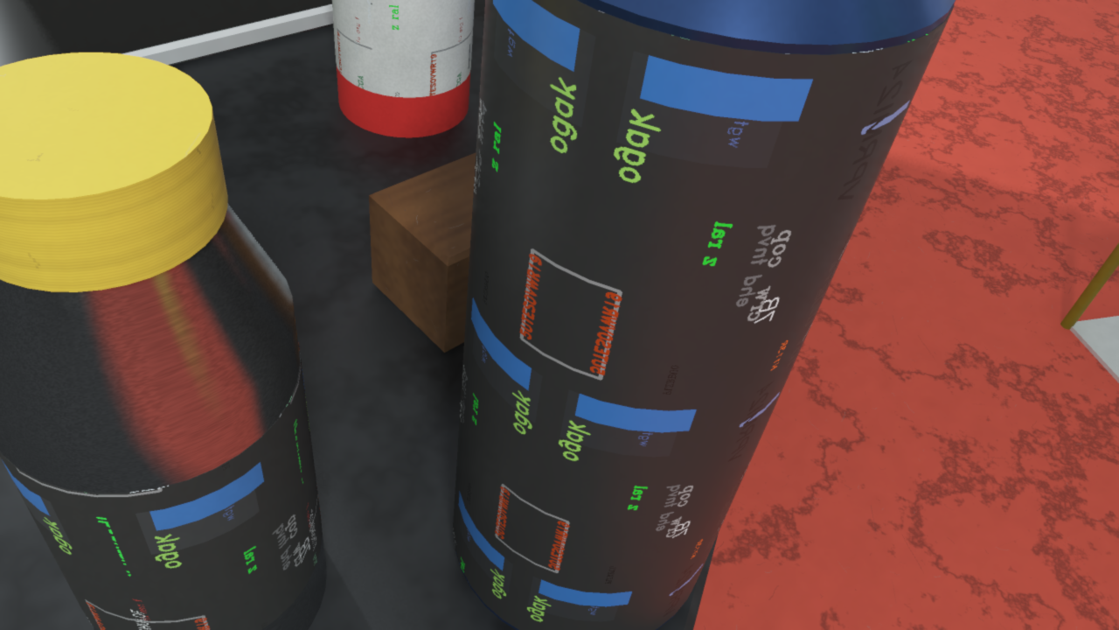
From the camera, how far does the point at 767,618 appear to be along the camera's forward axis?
1.031 metres

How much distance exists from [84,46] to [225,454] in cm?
23.0

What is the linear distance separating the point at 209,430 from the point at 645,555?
7.2cm

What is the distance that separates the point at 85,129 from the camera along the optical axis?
100 mm

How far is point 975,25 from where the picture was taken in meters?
2.285

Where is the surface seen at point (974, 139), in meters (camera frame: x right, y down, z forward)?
(0.873, -0.369, 1.871)

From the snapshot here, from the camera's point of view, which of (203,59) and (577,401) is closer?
(577,401)

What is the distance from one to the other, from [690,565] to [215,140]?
10.7 cm

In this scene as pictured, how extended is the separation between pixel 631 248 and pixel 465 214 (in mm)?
120

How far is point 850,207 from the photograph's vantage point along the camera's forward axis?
0.105m

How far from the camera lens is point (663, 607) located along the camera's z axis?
16.7 centimetres

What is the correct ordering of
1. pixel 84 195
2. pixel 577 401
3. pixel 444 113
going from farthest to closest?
pixel 444 113 > pixel 577 401 > pixel 84 195

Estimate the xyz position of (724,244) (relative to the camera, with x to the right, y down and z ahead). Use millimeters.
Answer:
(18, -8, 100)

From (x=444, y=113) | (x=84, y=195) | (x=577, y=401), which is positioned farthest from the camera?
(x=444, y=113)

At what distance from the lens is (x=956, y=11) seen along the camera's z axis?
2.335 m

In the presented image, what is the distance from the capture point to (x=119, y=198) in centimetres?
9.4

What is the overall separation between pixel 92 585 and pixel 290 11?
0.245 meters

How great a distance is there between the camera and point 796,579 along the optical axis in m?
1.071

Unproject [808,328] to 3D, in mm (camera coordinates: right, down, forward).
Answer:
(35, 2, 125)

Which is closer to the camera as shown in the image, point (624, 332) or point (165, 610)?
point (624, 332)

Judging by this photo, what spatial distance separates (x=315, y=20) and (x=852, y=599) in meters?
0.964

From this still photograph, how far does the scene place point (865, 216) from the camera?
1626mm
